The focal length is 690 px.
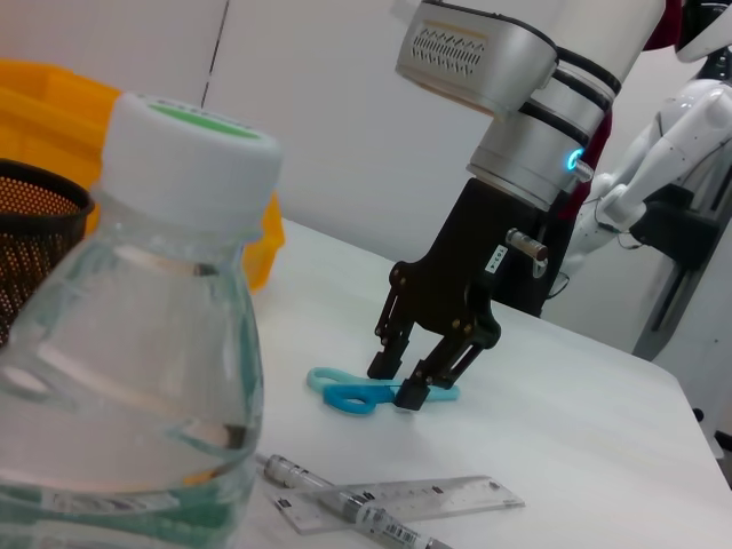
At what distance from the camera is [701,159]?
1645mm

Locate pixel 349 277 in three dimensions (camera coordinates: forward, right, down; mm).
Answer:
(679, -9, 0)

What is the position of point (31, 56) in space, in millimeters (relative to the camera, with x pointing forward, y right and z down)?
(775, -360, -244)

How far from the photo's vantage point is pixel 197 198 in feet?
0.406

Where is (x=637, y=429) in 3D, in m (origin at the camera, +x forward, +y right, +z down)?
(0.549, 0.218, 0.119)

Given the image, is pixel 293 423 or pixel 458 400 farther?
pixel 458 400

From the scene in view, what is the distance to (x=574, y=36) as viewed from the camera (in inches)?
15.30

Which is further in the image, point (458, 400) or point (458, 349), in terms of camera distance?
point (458, 400)

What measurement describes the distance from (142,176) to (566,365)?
576mm

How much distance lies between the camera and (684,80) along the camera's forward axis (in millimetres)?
1995

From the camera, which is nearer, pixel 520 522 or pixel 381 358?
pixel 520 522

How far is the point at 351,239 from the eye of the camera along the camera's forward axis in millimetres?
835

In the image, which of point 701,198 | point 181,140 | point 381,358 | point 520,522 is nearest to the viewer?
point 181,140

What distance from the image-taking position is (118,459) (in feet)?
0.418

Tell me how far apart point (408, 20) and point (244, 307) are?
2.235 feet

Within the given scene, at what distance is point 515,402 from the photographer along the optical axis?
1.714 ft

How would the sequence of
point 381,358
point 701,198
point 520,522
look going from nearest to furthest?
point 520,522, point 381,358, point 701,198

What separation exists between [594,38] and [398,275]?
175mm

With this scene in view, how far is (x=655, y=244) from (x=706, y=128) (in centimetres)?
31.0

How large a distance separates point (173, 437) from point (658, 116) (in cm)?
189.8

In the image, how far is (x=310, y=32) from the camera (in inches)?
30.74

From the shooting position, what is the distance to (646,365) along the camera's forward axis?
0.722 meters

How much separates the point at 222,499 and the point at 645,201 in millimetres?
1776
